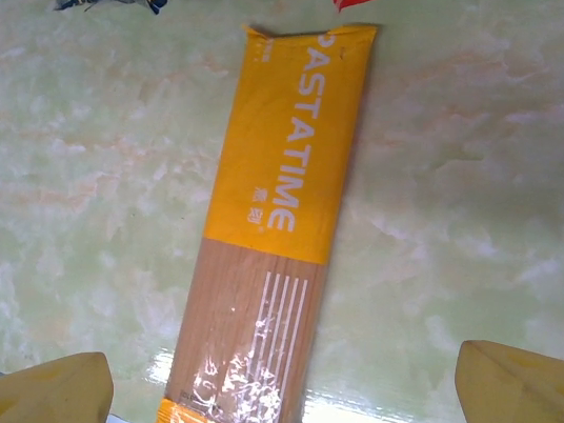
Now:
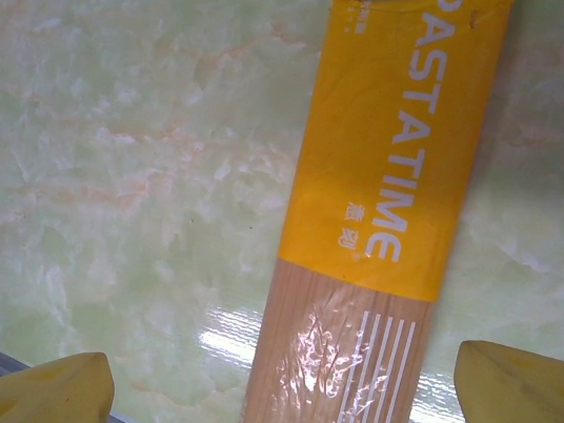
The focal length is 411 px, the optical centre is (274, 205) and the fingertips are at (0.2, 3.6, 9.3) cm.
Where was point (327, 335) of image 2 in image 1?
[239, 294]
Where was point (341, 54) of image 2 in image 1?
[251, 77]
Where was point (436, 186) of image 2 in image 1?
[319, 172]
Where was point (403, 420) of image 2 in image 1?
[301, 361]
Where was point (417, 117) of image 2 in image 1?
[304, 121]
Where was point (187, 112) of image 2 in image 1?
[132, 124]
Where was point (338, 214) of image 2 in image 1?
[248, 197]
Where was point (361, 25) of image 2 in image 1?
[266, 56]
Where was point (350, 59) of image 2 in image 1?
[258, 80]
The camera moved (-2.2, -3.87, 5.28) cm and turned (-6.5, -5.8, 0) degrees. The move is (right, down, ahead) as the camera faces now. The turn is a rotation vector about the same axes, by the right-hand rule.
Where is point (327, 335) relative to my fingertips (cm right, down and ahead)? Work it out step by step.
In image 1: (239, 294)
Lens distortion: small
Corrected for the turn = (239, 294) rotated by (6.5, 5.8, 0) degrees = (281, 246)
Shift in y = 246 - 335 = -89 px
Pixels from centre = 246 - 205 = 41 px
Depth = (focal length * move down - pixels from centre * move ahead) / shift = (411 * (-3.87) - 41 * 5.28) / (-89) = (-1590.57 - 216.48) / (-89) = -1807.05 / (-89) = 20.3 cm
Right of the camera = (x - centre x) * depth / focal length = (327 - 274) * 20.3 / 411 = 2.6 cm
Down from the camera = (y - centre y) * depth / focal length = (335 - 205) * 20.3 / 411 = 6.4 cm
Offset = (right, down, depth) - fingertips = (2.6, 6.4, 20.3) - (0.2, 3.6, 9.3) = (2.4, 2.8, 11.0) cm
Would closing now pinch that exact spot? no
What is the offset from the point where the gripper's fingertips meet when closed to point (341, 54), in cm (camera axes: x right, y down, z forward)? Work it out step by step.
In image 1: (251, 77)
Lens distortion: small
Corrected for the turn = (251, 77) rotated by (6.5, 5.8, 0) degrees = (293, 24)
Shift in x = 293 - 341 = -48 px
Pixels from centre = 293 - 274 = 19 px
Depth = (focal length * move right - pixels from centre * move ahead) / shift = (411 * (-2.2) - 19 * 5.28) / (-48) = (-904.2 - 100.32) / (-48) = -1004.52 / (-48) = 20.9 cm
Right of the camera = (x - centre x) * depth / focal length = (341 - 274) * 20.9 / 411 = 3.4 cm
Down from the camera = (y - centre y) * depth / focal length = (54 - 205) * 20.9 / 411 = -7.7 cm
Offset = (right, down, depth) - fingertips = (3.4, -7.7, 20.9) - (0.2, 3.6, 9.3) = (3.2, -11.3, 11.6) cm
Would closing now pinch that exact spot? no
